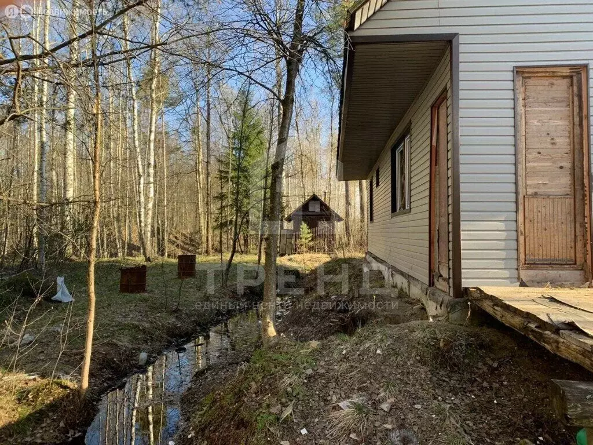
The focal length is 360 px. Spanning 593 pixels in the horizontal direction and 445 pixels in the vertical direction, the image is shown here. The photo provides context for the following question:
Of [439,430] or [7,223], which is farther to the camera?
[7,223]

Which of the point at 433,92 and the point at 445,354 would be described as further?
the point at 433,92

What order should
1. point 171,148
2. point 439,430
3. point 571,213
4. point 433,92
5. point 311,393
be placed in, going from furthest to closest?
1. point 171,148
2. point 433,92
3. point 571,213
4. point 311,393
5. point 439,430

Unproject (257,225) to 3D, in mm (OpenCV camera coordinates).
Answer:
(-2308, 156, 21797)

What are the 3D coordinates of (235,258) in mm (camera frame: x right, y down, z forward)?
(-3102, 1855, 18641)

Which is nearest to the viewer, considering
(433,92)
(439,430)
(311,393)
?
(439,430)

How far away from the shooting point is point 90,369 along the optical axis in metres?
5.04

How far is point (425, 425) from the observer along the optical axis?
286 centimetres

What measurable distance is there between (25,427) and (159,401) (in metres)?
1.41

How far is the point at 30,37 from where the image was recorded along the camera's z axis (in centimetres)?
334

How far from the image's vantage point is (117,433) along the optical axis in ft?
13.1

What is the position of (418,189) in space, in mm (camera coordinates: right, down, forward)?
(2118, -569, 6320)

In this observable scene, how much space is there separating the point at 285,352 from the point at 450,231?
98.8 inches

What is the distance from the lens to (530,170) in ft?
14.3

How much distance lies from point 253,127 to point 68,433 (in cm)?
863

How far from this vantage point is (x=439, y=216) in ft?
17.0

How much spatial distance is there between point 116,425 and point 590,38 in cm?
713

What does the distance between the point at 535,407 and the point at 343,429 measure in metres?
1.53

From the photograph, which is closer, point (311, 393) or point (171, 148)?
point (311, 393)

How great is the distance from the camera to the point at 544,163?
171 inches

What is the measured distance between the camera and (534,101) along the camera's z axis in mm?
4410

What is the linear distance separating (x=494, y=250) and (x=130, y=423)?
4.67m

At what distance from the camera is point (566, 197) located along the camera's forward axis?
4.30 meters
